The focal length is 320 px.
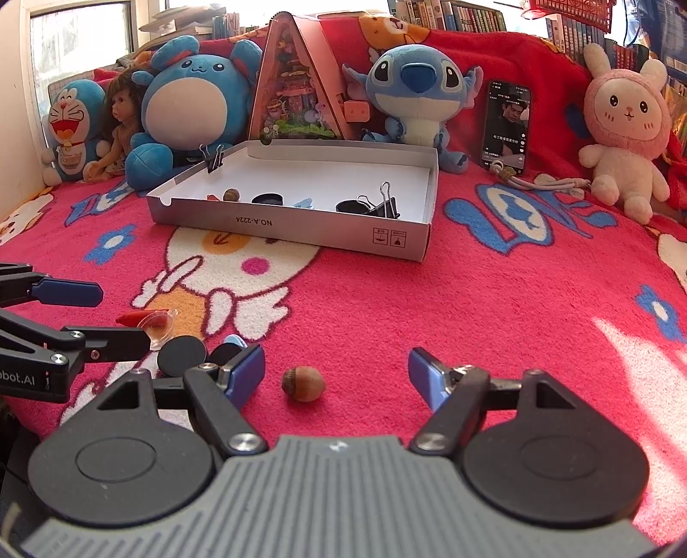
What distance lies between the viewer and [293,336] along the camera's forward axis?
0.199m

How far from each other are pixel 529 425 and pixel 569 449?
1.2cm

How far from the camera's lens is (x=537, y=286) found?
224 millimetres

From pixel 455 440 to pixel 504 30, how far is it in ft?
2.163

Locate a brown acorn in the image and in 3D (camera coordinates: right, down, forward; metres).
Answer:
(303, 383), at (-0.018, 0.057, 0.157)

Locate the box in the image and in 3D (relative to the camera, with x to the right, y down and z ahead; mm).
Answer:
(301, 225), at (-32, -40, 266)

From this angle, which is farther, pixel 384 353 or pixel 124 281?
pixel 124 281

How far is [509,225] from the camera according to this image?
0.978 ft

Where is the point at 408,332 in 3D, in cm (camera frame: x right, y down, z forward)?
(4.4, 3.8, 20.0)

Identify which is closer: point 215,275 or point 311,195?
point 215,275

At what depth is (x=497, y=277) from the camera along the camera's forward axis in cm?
23.6

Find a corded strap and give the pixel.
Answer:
[545, 184]

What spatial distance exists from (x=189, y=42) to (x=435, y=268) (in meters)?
0.525

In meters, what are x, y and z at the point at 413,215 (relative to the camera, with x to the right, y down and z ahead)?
(0.075, -0.058, 0.315)

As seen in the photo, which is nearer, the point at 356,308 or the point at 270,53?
the point at 356,308

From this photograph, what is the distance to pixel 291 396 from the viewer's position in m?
0.160

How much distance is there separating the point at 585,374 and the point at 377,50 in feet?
1.764

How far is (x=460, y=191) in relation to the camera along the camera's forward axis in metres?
0.363

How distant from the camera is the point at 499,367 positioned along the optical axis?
171 millimetres

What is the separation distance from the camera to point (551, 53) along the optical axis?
348mm
